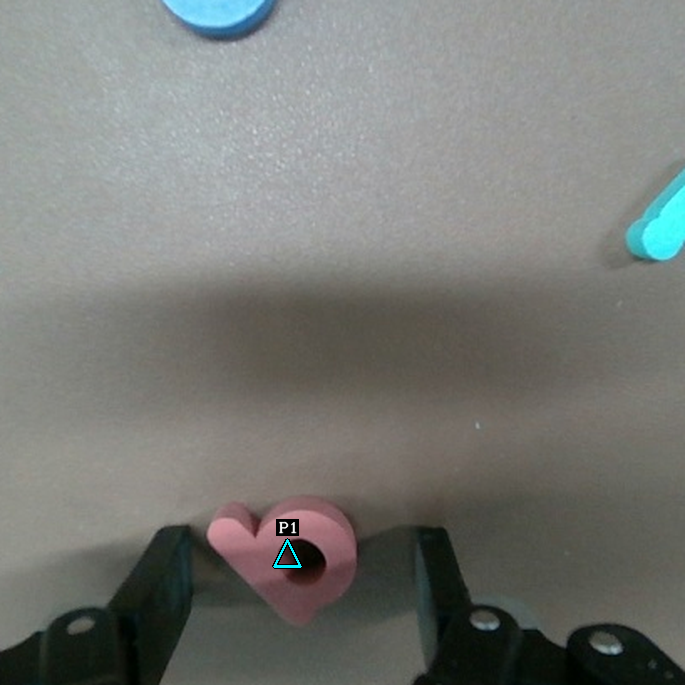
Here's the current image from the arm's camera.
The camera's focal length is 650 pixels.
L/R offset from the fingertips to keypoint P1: left by 0.002 metres
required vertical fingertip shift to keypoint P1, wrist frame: up by 0.008 metres
